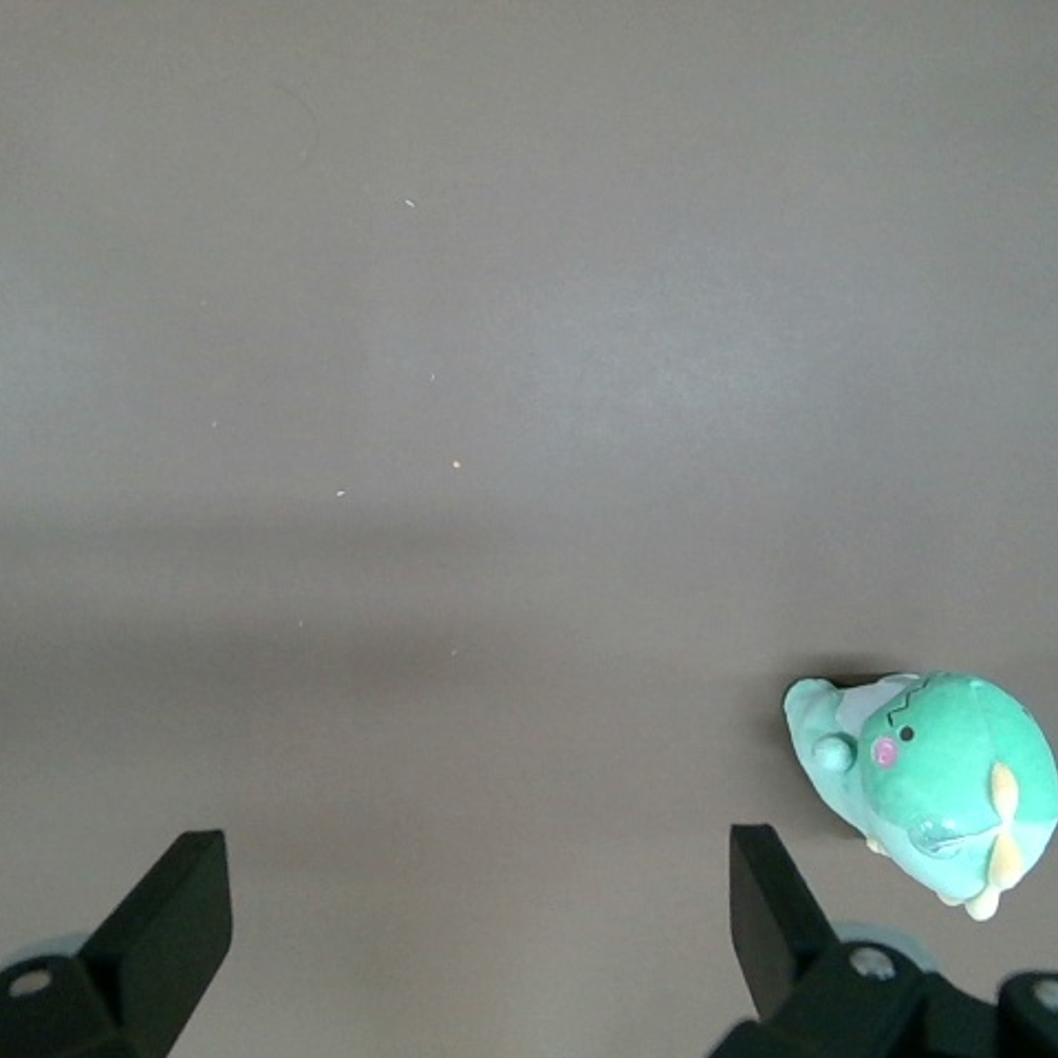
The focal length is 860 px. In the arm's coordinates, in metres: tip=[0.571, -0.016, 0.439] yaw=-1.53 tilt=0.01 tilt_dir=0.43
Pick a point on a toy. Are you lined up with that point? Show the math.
Toy: pixel (931, 761)
Spot straight below the gripper: (518, 553)
Error right in the image: about 0.222 m
Error up in the image: about -0.094 m
Image right, in the arm's axes = (cos(yaw), sin(yaw)) = (cos(-1.53), sin(-1.53)) = (0.041, -0.999)
Image up, in the arm's axes = (-sin(yaw), cos(yaw)) = (0.999, 0.041)
Move = error right * image right + error up * image up = 0.222 * (0.041, -0.999) + (-0.094) * (0.999, 0.041) = (-0.085, -0.226) m
Goal = tip + move = (0.571, -0.016) + (-0.085, -0.226) = (0.486, -0.242) m
Length of the move = sqrt((-0.085)^2 + (-0.226)^2) = 0.241 m
Lined up (within 0.02 m)? 0.241 >= 0.02, so no
